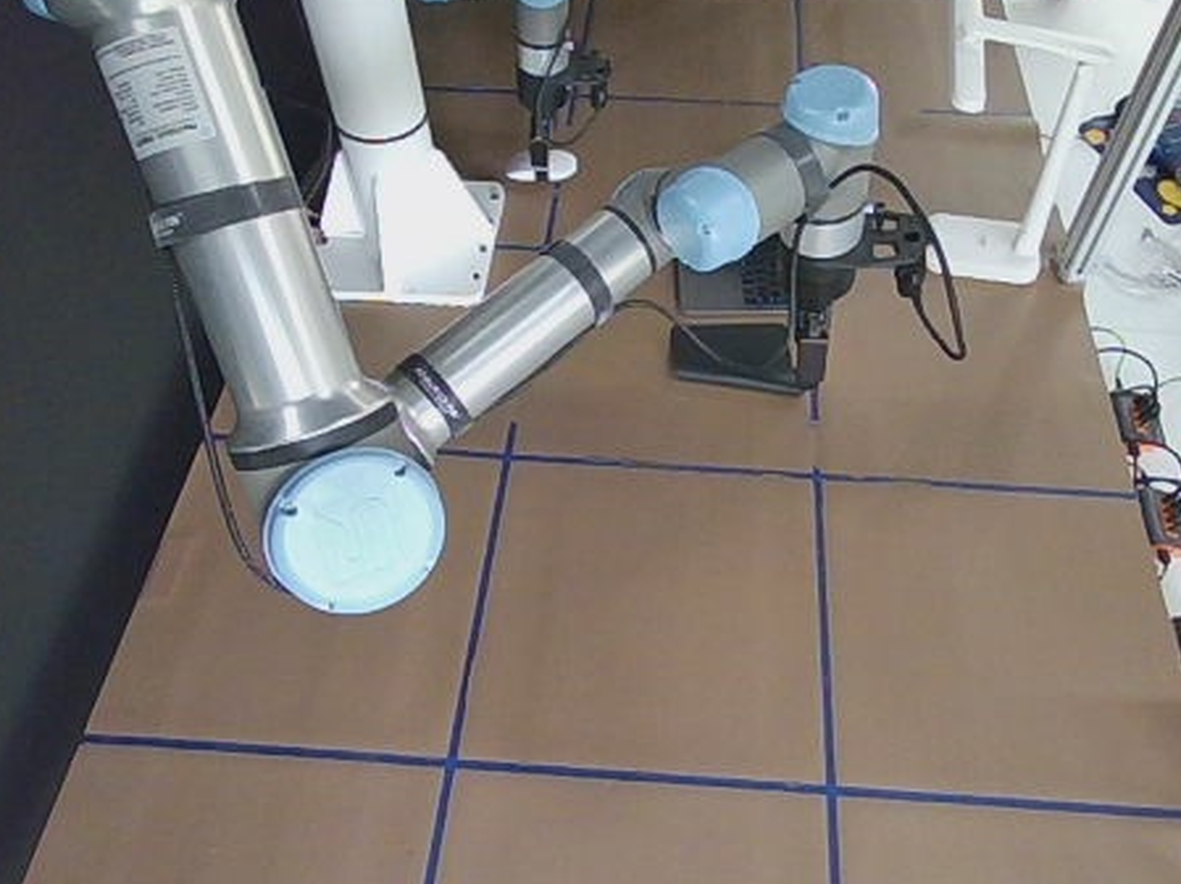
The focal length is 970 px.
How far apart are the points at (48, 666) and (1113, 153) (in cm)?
147.9
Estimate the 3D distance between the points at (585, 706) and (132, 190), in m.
0.676
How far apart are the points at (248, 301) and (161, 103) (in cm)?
11.9
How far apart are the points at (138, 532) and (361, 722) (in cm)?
48.5
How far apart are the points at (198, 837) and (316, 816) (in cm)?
11.7
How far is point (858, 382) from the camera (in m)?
1.333
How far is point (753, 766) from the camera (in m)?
1.020
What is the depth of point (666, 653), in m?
1.093
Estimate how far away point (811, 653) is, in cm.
109.3
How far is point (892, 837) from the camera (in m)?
0.979
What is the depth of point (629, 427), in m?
1.282
